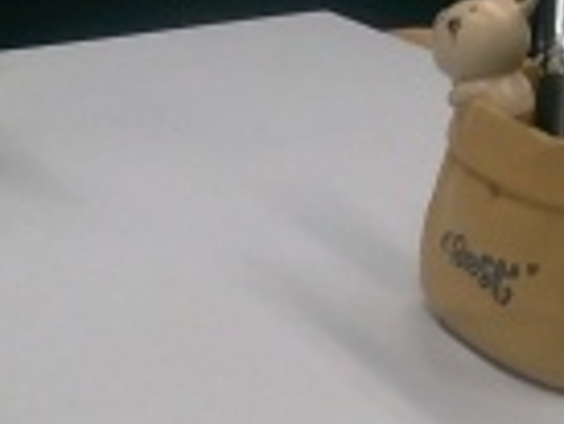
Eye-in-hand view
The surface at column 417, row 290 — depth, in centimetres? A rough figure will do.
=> Approx. 31 centimetres.
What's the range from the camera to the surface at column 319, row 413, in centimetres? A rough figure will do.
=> Approx. 25 centimetres.
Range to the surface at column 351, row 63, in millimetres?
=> Approx. 586 millimetres.
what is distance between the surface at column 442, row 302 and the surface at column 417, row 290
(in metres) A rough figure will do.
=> Approx. 0.03 metres.
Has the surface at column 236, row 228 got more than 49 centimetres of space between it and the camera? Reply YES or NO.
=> NO.
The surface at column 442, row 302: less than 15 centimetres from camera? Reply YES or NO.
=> NO.
